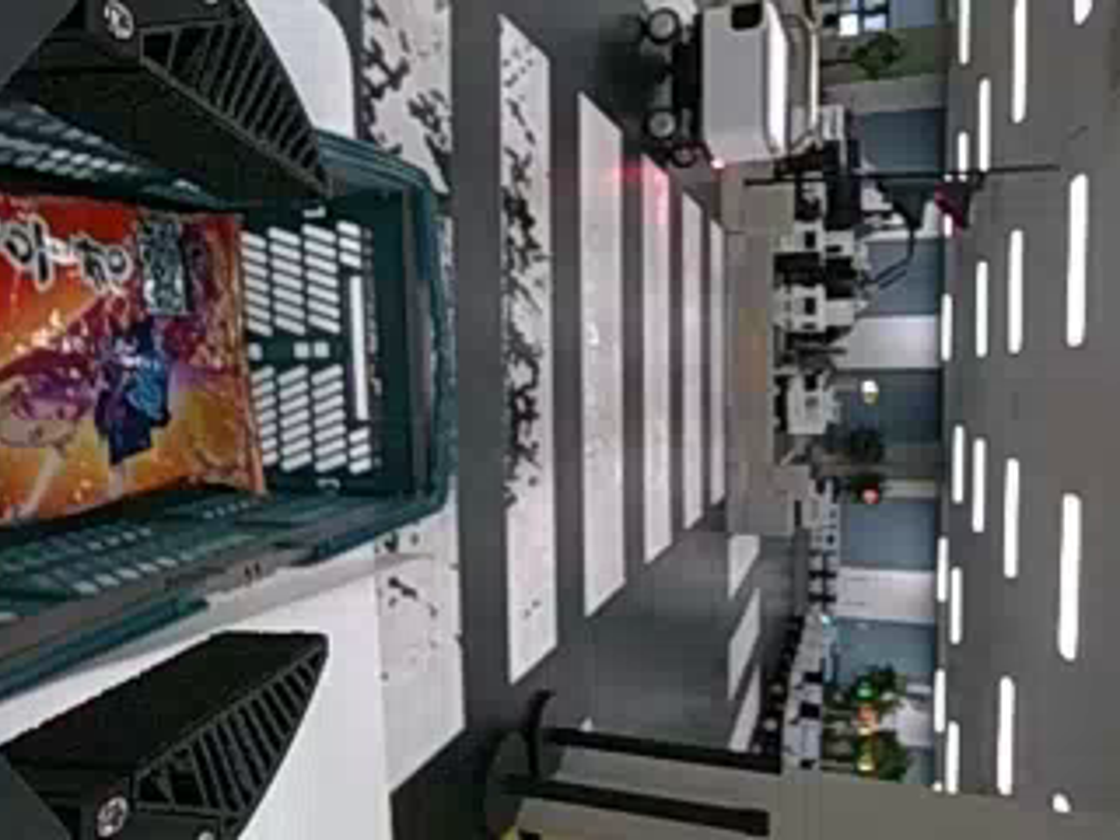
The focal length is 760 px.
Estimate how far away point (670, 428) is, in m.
4.64
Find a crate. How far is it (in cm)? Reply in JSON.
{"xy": [330, 449], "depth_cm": 47.5}
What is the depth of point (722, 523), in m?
6.36
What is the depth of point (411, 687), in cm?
203.6
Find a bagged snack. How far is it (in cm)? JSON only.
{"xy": [113, 393], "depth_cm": 37.0}
